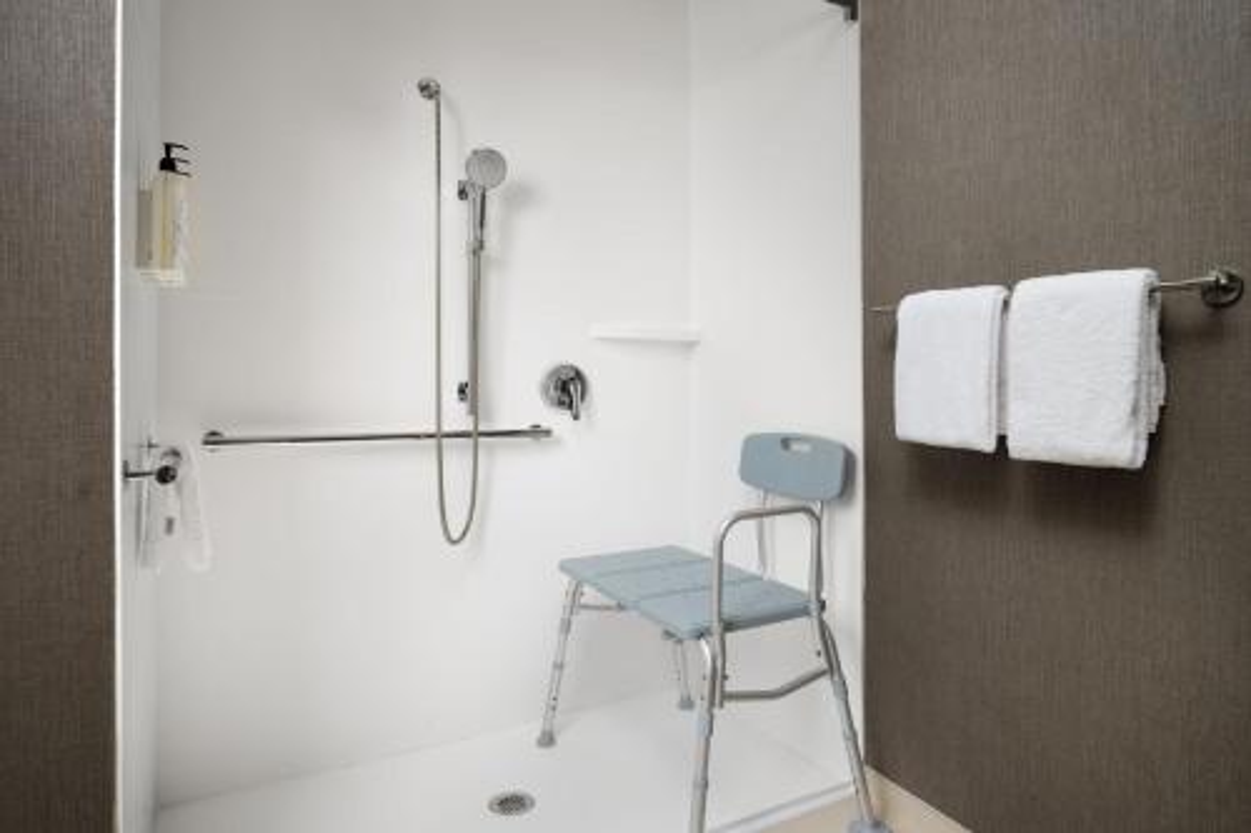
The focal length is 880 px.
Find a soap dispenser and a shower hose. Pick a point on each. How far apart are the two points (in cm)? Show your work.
Soap dispenser: pixel (168, 221), depth ≈ 157.3 cm
Shower hose: pixel (439, 366), depth ≈ 219.3 cm
Gap in the image plane ≈ 41.5 cm
Depth gap = 219.3 − 157.3 = 62.0 cm
Total distance = √(gap in the image plane² + depth gap²) = √(41.5² + 62.0²) = 74.6 cm
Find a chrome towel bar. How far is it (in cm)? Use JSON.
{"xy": [1209, 288], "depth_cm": 141.8}
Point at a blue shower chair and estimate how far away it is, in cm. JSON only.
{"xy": [729, 599], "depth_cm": 196.3}
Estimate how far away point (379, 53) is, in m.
2.21
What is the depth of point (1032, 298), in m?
1.56
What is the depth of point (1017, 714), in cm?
172.4
